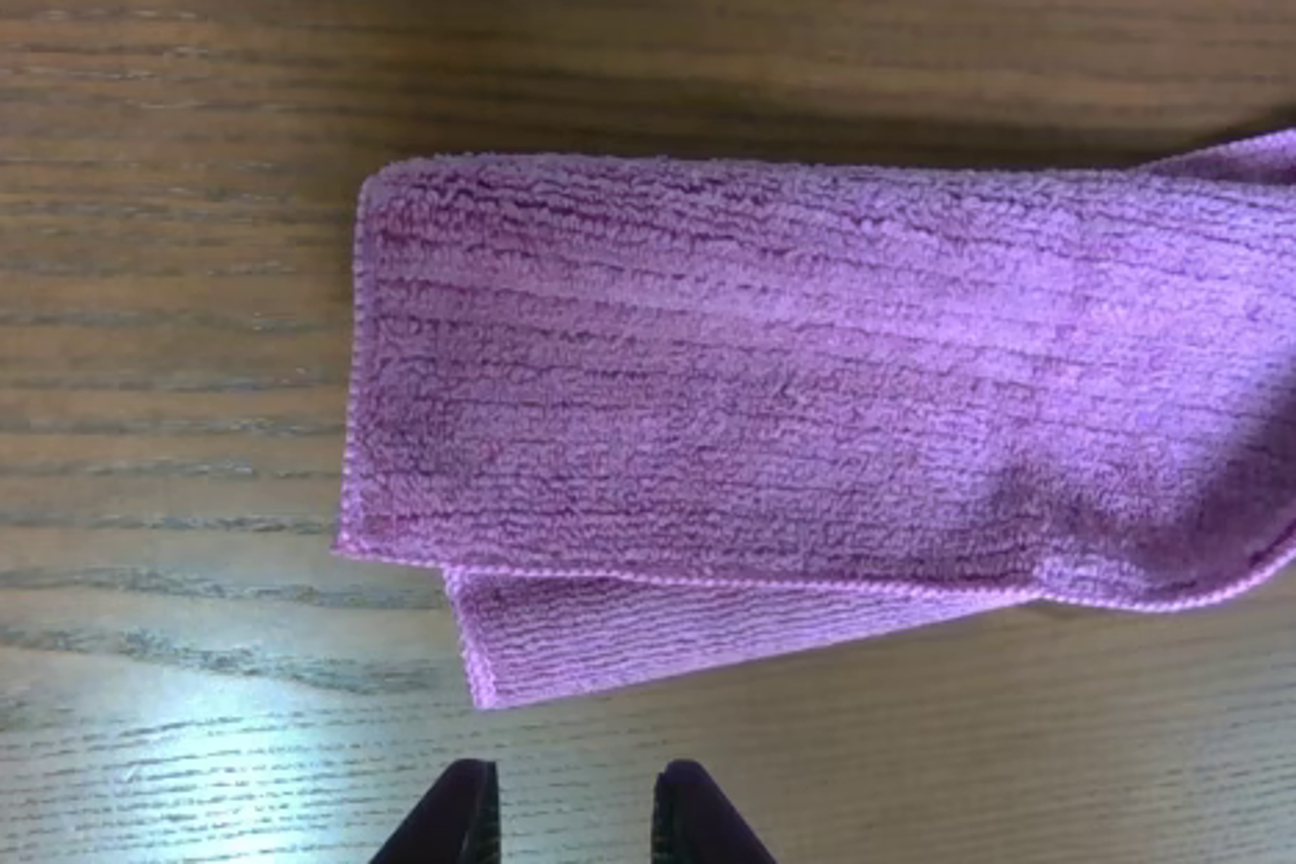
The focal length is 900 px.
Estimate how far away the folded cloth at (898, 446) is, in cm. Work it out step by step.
Physical size ≈ 10.0 cm
Edges: (882, 169), (909, 625)
Size in the image = √((909 − 882)² + (625 − 169)²) = 457 px
Distance = focal length × physical size / size in the image = 900 × 10.0 / 457 = 19.7 cm
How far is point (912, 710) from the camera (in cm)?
22.9
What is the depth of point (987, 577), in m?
0.198
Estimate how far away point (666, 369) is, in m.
0.178
